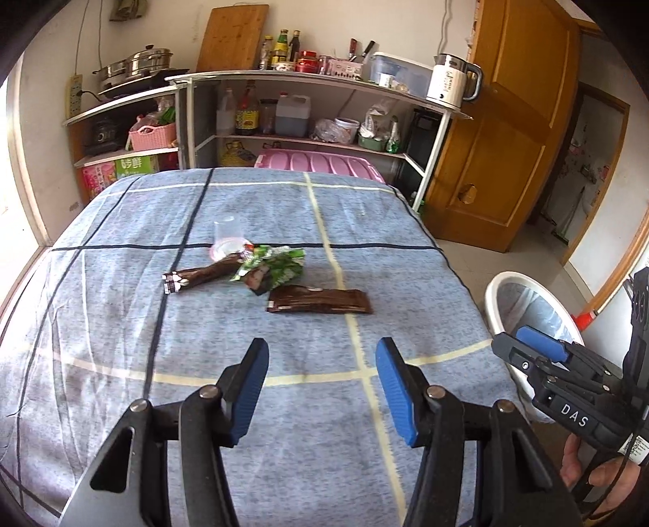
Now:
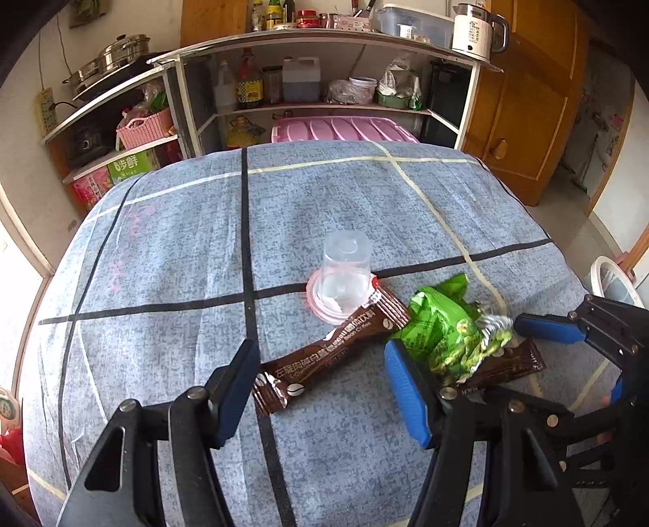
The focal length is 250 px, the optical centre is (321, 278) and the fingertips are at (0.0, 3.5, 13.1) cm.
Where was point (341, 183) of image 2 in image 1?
[262, 196]
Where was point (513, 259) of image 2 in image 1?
[372, 251]
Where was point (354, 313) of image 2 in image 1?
[227, 256]
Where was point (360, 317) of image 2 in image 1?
[229, 257]
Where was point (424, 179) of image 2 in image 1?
[327, 198]
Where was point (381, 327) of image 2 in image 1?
[236, 263]
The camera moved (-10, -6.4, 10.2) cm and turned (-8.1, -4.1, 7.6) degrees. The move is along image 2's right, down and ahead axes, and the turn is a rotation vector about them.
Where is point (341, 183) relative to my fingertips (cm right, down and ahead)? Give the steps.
Same point in image 1: (262, 196)
Lens distortion: too large to triangulate
Depth by eye ≈ 23.1 cm
Right of the camera ≈ 2.0 cm
Down from the camera ≈ -9.3 cm
Offset = (right, down, depth) − fingertips = (2.0, -9.3, 23.1) − (0.0, 3.5, 13.1) = (2.0, -12.8, 10.0) cm
If I closed now, would that point be between the fingertips? no
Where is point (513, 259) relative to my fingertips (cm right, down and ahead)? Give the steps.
Same point in image 1: (372, 251)
Lens distortion: too large to triangulate
Depth by eye ≈ 17.7 cm
Right of the camera ≈ 17.5 cm
Down from the camera ≈ -1.8 cm
Offset = (right, down, depth) − fingertips = (17.5, -1.8, 17.7) − (0.0, 3.5, 13.1) = (17.5, -5.3, 4.6) cm
If I closed now, would that point be between the fingertips? no
